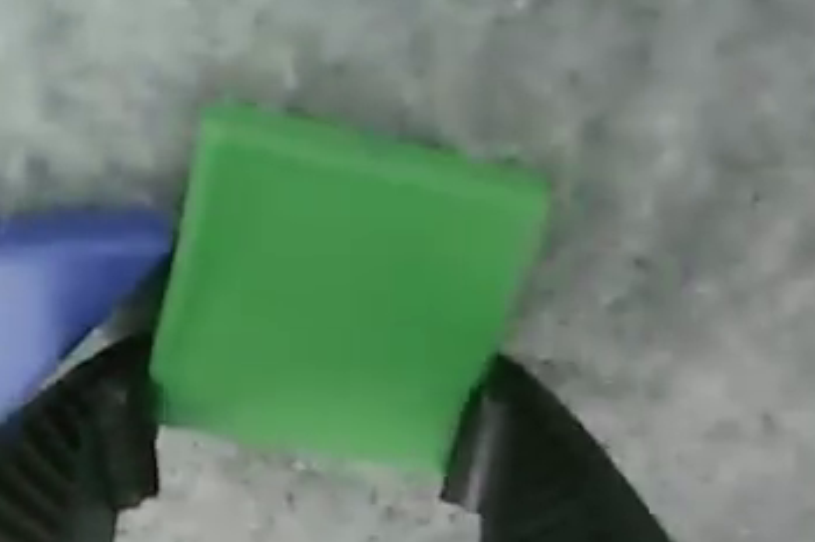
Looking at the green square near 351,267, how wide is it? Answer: about 3.4 cm
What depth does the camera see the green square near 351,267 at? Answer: about 10.3 cm
